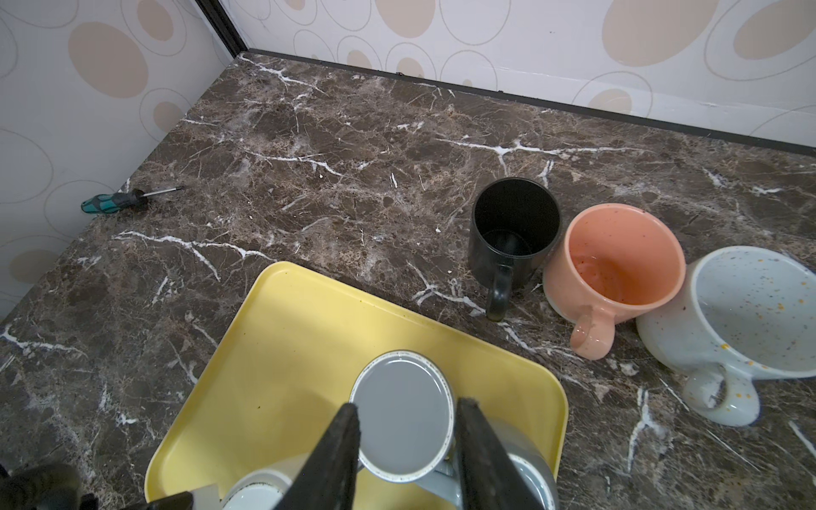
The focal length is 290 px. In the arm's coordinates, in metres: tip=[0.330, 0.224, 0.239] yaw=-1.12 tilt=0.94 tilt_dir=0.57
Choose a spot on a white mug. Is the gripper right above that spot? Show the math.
White mug: at (732, 332)
Spot straight below the gripper: (431, 410)
Error right in the picture: about 0.281 m
Error up in the picture: about 0.057 m
Picture right, in the arm's axes = (cos(yaw), sin(yaw)) = (cos(-1.12), sin(-1.12)) = (0.436, -0.900)
Picture up, in the arm's axes = (-sin(yaw), cos(yaw)) = (0.900, 0.436)
Move = error right * picture right + error up * picture up = 0.281 * (0.436, -0.900) + 0.057 * (0.900, 0.436) = (0.174, -0.228) m
Goal = tip + move = (0.330, 0.224) + (0.174, -0.228) = (0.504, -0.004) m
Distance to move = sqrt(0.174^2 + (-0.228)^2) = 0.287 m
Lined up (within 0.02 m)? 0.287 >= 0.02, so no
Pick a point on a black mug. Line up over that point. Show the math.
Black mug: at (517, 213)
Spot straight below the gripper: (431, 410)
Error right in the picture: about 0.099 m
Error up in the picture: about 0.181 m
Picture right, in the arm's axes = (cos(yaw), sin(yaw)) = (cos(-1.12), sin(-1.12)) = (0.436, -0.900)
Picture up, in the arm's axes = (-sin(yaw), cos(yaw)) = (0.900, 0.436)
Move = error right * picture right + error up * picture up = 0.099 * (0.436, -0.900) + 0.181 * (0.900, 0.436) = (0.206, -0.010) m
Goal = tip + move = (0.330, 0.224) + (0.206, -0.010) = (0.536, 0.214) m
Distance to move = sqrt(0.206^2 + (-0.010)^2) = 0.206 m
Lined up before the move (within 0.02 m)? 0.206 >= 0.02, so no
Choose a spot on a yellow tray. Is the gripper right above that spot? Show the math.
Yellow tray: at (307, 332)
Spot straight below the gripper: (431, 410)
Error right in the picture: about -0.156 m
Error up in the picture: about 0.079 m
Picture right, in the arm's axes = (cos(yaw), sin(yaw)) = (cos(-1.12), sin(-1.12)) = (0.436, -0.900)
Picture up, in the arm's axes = (-sin(yaw), cos(yaw)) = (0.900, 0.436)
Move = error right * picture right + error up * picture up = -0.156 * (0.436, -0.900) + 0.079 * (0.900, 0.436) = (0.003, 0.175) m
Goal = tip + move = (0.330, 0.224) + (0.003, 0.175) = (0.333, 0.399) m
Distance to move = sqrt(0.003^2 + 0.175^2) = 0.175 m
Lined up (within 0.02 m)? 0.175 >= 0.02, so no
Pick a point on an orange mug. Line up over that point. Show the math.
Orange mug: at (616, 268)
Spot straight below the gripper: (431, 410)
Error right in the picture: about 0.196 m
Error up in the picture: about 0.122 m
Picture right, in the arm's axes = (cos(yaw), sin(yaw)) = (cos(-1.12), sin(-1.12)) = (0.436, -0.900)
Picture up, in the arm's axes = (-sin(yaw), cos(yaw)) = (0.900, 0.436)
Move = error right * picture right + error up * picture up = 0.196 * (0.436, -0.900) + 0.122 * (0.900, 0.436) = (0.195, -0.123) m
Goal = tip + move = (0.330, 0.224) + (0.195, -0.123) = (0.525, 0.101) m
Distance to move = sqrt(0.195^2 + (-0.123)^2) = 0.231 m
Lined up before the move (within 0.02 m)? 0.231 >= 0.02, so no
